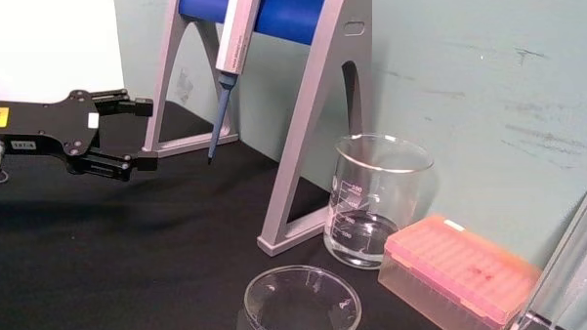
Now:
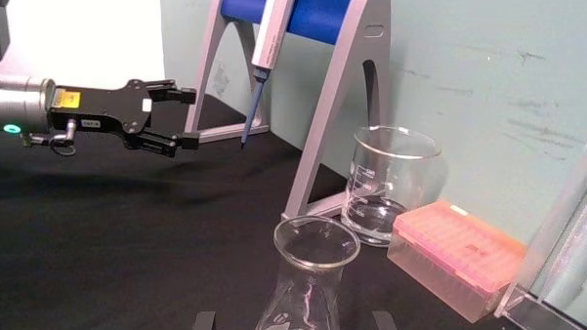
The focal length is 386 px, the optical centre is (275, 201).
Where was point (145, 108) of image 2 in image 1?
[91, 124]
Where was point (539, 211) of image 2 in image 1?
[544, 225]
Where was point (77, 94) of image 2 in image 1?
[5, 110]
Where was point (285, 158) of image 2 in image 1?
[258, 170]
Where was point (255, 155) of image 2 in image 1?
[224, 168]
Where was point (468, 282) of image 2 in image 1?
[475, 313]
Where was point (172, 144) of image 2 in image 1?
[125, 166]
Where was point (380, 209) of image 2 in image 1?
[366, 226]
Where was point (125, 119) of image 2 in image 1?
[66, 139]
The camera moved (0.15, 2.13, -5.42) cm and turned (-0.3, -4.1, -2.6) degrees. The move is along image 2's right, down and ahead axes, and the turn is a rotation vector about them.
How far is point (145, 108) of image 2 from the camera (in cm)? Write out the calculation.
Match in image 1: (91, 124)
Lens distortion: small
Corrected for the turn = (91, 124) rotated by (0.3, 4.1, 2.6) degrees = (127, 117)
Disparity in x = 127 - 145 = -18 px
Pixels from centre = 127 - 275 = -148 px
Depth = (focal length × move right - pixels from centre × move ahead) / disparity = (386 × 0.15 - (-148) × (-5.42)) / (-18) = (57.9 - 802.16) / (-18) = -744.26 / (-18) = 41.3 cm
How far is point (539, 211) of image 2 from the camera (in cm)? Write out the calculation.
Match in image 1: (544, 225)
Lens distortion: small
Corrected for the turn = (544, 225) rotated by (0.3, 4.1, 2.6) degrees = (586, 238)
Disparity in x = 586 - 539 = 47 px
Pixels from centre = 586 - 275 = 311 px
Depth = (focal length × move right - pixels from centre × move ahead) / disparity = (386 × 0.15 - 311 × (-5.42)) / 47 = (57.9 - (-1685.62)) / 47 = 1743.52 / 47 = 37.1 cm
